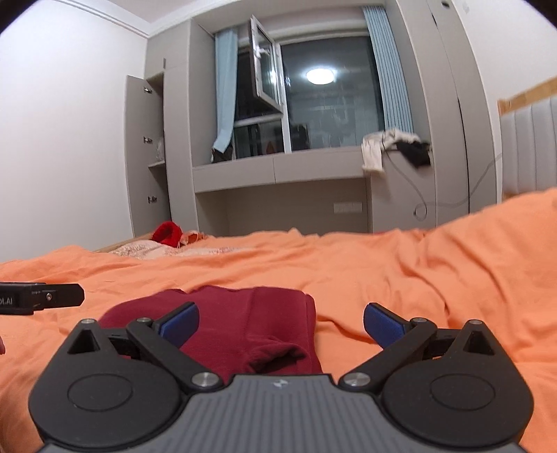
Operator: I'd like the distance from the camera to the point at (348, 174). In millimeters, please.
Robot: About 1685 mm
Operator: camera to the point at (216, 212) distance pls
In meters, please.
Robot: About 2.312 m
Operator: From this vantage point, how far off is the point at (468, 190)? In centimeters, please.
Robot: About 145.7 cm
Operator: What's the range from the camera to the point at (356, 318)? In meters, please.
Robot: About 0.322 m
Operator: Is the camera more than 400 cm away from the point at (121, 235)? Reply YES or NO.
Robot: NO
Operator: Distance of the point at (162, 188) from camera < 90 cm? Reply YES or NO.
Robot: NO
